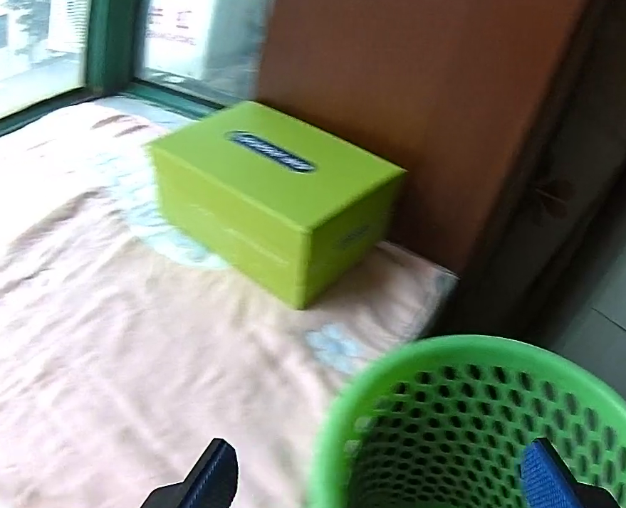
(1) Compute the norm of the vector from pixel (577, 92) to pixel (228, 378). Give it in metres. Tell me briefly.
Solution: The estimated distance from pixel (228, 378) to pixel (577, 92) is 0.622 m.
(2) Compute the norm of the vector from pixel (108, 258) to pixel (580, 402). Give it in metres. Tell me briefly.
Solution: The estimated distance from pixel (580, 402) to pixel (108, 258) is 0.448 m.
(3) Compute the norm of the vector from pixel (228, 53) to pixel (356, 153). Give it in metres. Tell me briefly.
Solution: The estimated distance from pixel (356, 153) to pixel (228, 53) is 0.756 m.
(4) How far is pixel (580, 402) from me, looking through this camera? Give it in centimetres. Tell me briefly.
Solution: Pixel (580, 402) is at a depth of 30.0 cm.
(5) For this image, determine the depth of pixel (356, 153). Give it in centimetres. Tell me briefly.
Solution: Seen from the camera, pixel (356, 153) lies at a depth of 41.5 cm.
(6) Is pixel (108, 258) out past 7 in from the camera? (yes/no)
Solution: Yes.
